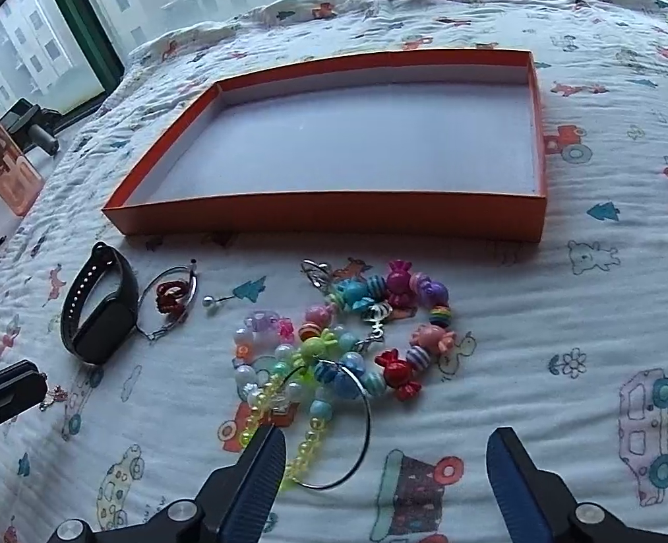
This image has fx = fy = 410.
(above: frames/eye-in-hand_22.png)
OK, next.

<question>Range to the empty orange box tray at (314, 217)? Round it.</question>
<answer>About 0.22 m from the camera.</answer>
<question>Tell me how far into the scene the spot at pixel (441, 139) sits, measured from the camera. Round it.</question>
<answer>I'd say 0.25 m.</answer>
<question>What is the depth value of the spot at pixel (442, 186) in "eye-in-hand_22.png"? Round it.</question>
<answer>About 0.22 m.</answer>
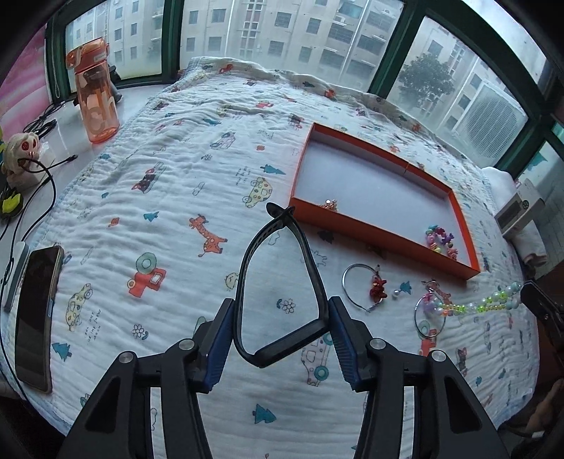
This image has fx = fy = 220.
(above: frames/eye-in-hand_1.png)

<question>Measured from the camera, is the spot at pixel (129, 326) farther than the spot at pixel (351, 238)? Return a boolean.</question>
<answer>False</answer>
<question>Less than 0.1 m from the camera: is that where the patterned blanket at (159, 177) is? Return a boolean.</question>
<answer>False</answer>
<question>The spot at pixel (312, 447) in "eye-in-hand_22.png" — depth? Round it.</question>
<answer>It's roughly 0.15 m from the lens.</answer>
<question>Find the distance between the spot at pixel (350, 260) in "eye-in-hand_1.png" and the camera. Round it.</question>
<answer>Around 0.22 m.</answer>
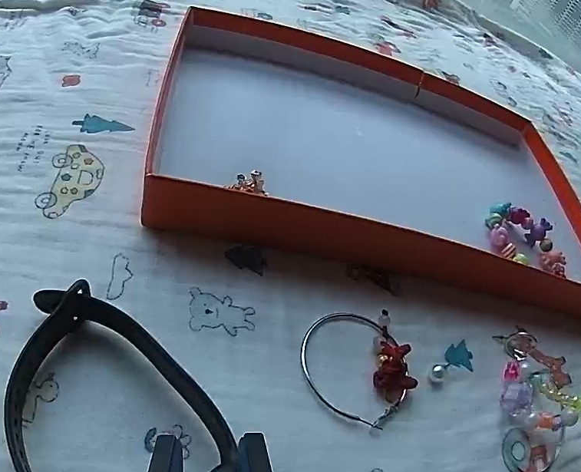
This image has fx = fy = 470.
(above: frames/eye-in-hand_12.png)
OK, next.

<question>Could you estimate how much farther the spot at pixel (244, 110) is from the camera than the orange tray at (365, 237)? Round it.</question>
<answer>0.07 m, approximately.</answer>
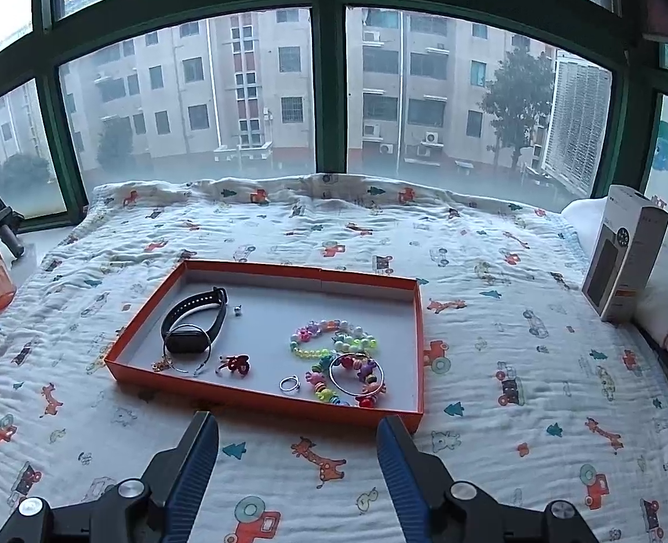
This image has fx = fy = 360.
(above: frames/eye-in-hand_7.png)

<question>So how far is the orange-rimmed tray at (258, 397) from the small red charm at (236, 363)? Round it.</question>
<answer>Close to 0.06 m.</answer>
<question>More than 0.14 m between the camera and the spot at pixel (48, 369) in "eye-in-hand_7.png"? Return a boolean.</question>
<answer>True</answer>
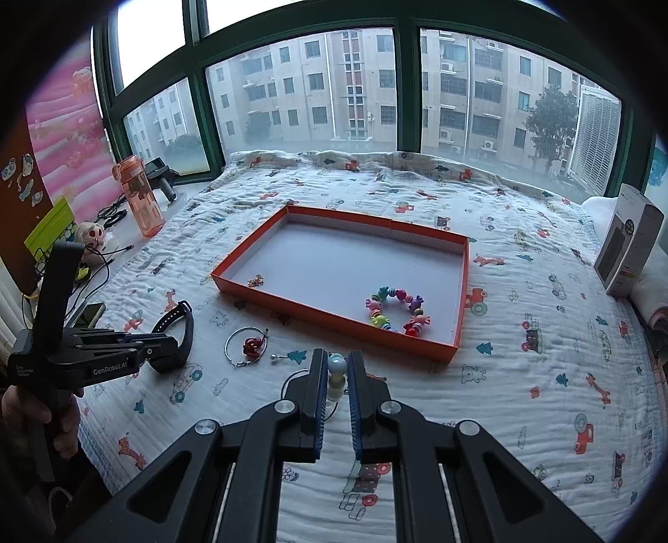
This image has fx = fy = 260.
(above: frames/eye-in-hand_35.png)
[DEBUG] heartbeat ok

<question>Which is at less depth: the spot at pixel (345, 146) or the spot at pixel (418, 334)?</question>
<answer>The closer one is the spot at pixel (418, 334).</answer>
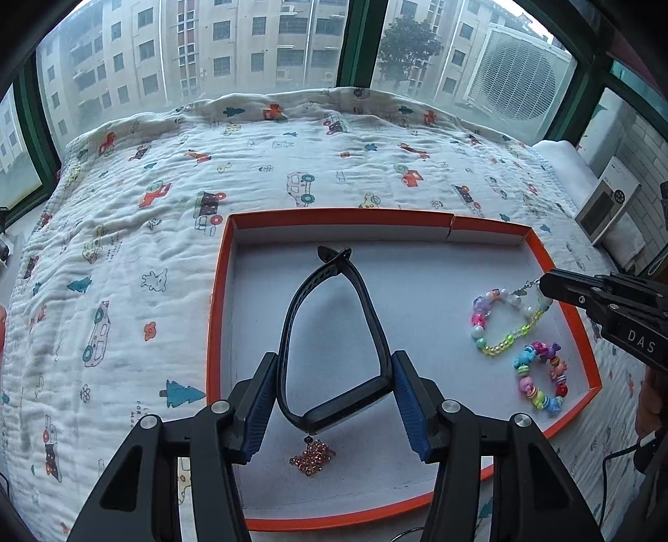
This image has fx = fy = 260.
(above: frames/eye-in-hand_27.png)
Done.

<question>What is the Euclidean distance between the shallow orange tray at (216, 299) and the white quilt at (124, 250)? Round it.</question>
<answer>Close to 0.14 m.</answer>
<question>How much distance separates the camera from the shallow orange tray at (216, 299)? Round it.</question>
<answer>Its depth is about 0.14 m.</answer>
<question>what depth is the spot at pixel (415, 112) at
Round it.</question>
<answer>The depth is 0.36 m.</answer>
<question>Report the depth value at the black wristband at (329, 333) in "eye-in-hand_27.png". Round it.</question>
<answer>It's 0.16 m away.</answer>
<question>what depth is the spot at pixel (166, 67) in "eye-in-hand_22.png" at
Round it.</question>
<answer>It's 0.59 m away.</answer>
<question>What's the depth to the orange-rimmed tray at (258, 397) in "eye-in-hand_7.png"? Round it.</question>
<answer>Its depth is about 0.27 m.</answer>
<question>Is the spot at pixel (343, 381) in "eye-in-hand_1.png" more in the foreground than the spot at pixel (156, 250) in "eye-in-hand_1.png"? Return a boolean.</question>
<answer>True</answer>
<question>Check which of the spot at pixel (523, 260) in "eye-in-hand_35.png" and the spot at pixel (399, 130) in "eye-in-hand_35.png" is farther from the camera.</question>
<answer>I'd go with the spot at pixel (399, 130) in "eye-in-hand_35.png".</answer>
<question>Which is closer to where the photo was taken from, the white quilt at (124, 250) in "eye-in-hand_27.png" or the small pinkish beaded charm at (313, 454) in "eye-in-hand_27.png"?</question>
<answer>I'd say the small pinkish beaded charm.</answer>
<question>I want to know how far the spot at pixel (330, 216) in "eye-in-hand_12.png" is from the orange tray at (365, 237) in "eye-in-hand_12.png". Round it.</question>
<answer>Estimated: 0.02 m.</answer>
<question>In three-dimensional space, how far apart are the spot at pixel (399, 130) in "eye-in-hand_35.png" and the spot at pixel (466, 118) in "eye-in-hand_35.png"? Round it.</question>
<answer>About 0.17 m apart.</answer>
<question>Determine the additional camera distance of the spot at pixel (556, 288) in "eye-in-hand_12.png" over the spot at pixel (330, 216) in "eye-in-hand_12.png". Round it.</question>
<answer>The spot at pixel (556, 288) in "eye-in-hand_12.png" is farther by 0.05 m.</answer>
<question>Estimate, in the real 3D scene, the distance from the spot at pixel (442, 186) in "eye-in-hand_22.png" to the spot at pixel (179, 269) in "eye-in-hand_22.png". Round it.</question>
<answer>It's about 0.17 m.</answer>
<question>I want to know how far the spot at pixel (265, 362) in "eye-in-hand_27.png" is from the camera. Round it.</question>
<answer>About 0.11 m from the camera.</answer>
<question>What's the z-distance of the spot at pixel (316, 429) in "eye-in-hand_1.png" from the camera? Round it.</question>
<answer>Its depth is about 0.13 m.</answer>
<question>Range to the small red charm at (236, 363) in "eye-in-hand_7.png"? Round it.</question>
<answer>I'd say 0.32 m.</answer>
